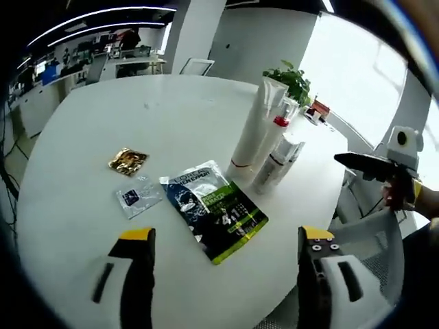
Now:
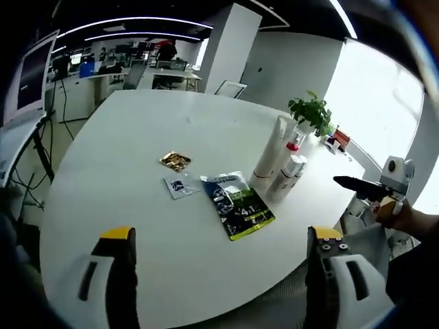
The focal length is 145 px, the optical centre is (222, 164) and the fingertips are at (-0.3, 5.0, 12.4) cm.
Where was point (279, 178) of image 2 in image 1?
[268, 166]
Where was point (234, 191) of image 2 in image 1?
[208, 192]
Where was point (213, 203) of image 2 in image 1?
[181, 215]
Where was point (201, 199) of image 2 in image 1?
[164, 212]
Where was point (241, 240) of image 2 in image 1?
[227, 261]
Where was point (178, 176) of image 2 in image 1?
[131, 183]
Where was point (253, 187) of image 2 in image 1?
[233, 180]
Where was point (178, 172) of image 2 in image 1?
[131, 177]
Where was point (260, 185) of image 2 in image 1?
[242, 176]
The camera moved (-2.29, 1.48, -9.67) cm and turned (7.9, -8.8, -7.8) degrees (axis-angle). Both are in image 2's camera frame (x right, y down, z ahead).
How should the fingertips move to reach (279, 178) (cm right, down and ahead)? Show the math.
Same point in image 1: (268, 166)
Lens distortion: small
Corrected for the turn = (268, 166) rotated by (-7.9, 8.8, 7.8) degrees = (293, 195)
Disparity in y = 195 − 178 = 17 px
Pixels from centre = 195 − 164 = 31 px
Depth = (focal length × move down − pixels from centre × move ahead) / disparity = (145 × 1.48 − 31 × (-9.67)) / 17 = (214.6 − (-299.77)) / 17 = 514.37 / 17 = 30.3 cm
Right of the camera ≈ 12.7 cm
Down from the camera ≈ 3.2 cm
From the fingertips = (right, down, depth) − fingertips = (12.7, 3.2, 30.3) − (-0.3, 5.0, 12.4) = (13.0, -1.8, 17.9) cm
Between the fingers? no
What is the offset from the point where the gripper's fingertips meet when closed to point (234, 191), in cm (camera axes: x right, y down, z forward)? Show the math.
Same point in image 1: (208, 192)
Lens distortion: small
Corrected for the turn = (208, 192) rotated by (-7.9, 8.8, 7.8) degrees = (225, 212)
Disparity in y = 212 − 191 = 21 px
Pixels from centre = 212 − 164 = 48 px
Depth = (focal length × move down − pixels from centre × move ahead) / disparity = (145 × 1.48 − 48 × (-9.67)) / 21 = (214.6 − (-464.16)) / 21 = 678.76 / 21 = 32.3 cm
Right of the camera ≈ 2.7 cm
Down from the camera ≈ 6.2 cm
From the fingertips = (right, down, depth) − fingertips = (2.7, 6.2, 32.3) − (-0.3, 5.0, 12.4) = (3.0, 1.2, 19.9) cm
Between the fingers? no
